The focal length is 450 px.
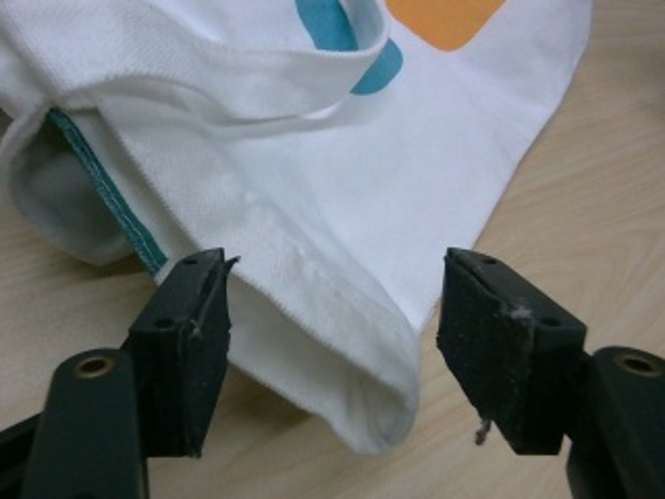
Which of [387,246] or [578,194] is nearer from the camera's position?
[387,246]

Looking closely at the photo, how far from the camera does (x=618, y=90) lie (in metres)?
0.350

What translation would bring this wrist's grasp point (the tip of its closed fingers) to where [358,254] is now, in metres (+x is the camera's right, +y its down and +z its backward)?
(0.007, -0.005, -0.052)

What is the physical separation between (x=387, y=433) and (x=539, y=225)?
0.140 metres

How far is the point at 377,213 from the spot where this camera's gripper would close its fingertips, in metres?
0.070

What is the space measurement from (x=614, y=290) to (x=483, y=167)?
0.086 m

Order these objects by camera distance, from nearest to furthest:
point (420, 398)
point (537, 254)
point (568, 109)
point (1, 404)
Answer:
point (1, 404) → point (420, 398) → point (537, 254) → point (568, 109)

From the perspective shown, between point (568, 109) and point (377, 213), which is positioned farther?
point (568, 109)

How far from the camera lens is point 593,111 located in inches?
12.40

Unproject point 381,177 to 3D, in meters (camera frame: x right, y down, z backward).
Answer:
(0.020, -0.029, -0.187)

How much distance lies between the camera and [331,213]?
0.166m

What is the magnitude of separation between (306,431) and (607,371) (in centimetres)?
8.8

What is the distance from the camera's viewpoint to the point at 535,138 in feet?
0.856

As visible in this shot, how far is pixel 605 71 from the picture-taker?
359 mm

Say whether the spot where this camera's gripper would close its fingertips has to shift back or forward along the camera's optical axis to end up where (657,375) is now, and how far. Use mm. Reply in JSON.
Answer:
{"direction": "back", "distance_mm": 46}

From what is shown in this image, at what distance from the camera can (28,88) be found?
94mm

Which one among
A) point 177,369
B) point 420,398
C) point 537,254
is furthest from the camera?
point 537,254

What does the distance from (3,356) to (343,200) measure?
0.119m

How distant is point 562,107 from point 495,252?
0.153 meters

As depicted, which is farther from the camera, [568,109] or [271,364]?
[568,109]

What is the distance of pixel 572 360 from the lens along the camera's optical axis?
0.073 m

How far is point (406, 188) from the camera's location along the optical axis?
19.2 centimetres

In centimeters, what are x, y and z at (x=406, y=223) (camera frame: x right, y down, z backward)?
(2.9, -1.0, -18.3)

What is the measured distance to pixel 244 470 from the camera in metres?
0.121

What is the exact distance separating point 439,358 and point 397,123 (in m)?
0.105

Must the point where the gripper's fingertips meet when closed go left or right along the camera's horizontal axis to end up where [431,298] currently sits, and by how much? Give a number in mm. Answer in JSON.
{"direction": "right", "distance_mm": 35}

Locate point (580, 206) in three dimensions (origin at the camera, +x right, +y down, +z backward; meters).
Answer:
(0.131, -0.023, -0.249)
